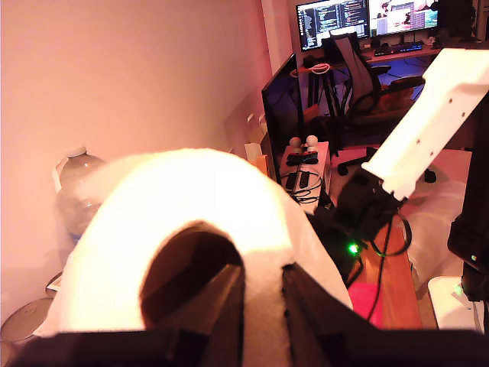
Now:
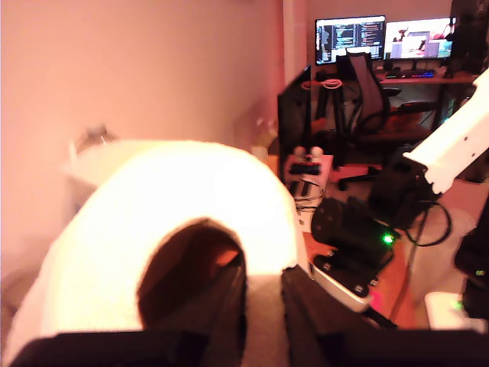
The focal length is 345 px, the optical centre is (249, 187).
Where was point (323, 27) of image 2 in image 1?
[305, 12]
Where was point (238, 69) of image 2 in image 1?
[220, 68]
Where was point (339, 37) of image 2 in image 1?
[322, 20]
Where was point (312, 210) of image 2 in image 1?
[312, 201]
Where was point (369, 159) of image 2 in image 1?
[366, 140]
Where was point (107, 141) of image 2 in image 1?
[88, 161]
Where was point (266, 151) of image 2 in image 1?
[258, 147]
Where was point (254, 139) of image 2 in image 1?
[247, 136]
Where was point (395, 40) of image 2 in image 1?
[379, 15]
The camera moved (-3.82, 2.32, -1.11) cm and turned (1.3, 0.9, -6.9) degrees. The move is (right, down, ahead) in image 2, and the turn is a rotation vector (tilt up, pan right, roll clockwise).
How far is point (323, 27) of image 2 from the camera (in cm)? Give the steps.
Same point in image 1: (305, 12)
Lens distortion: small
With the camera's turn undone = (305, 12) rotated by (-1.3, -0.9, 6.9) degrees = (319, 30)
Parallax in x = 319 - 323 = -4 px, too small to triangulate
Depth: about 247.4 cm
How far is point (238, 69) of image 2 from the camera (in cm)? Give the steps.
Same point in image 1: (220, 68)
Lens distortion: small
With the camera's turn undone = (220, 68) rotated by (-1.3, -0.9, 6.9) degrees = (229, 74)
Parallax in x = 229 - 238 = -9 px, too small to triangulate
Depth: about 155.9 cm
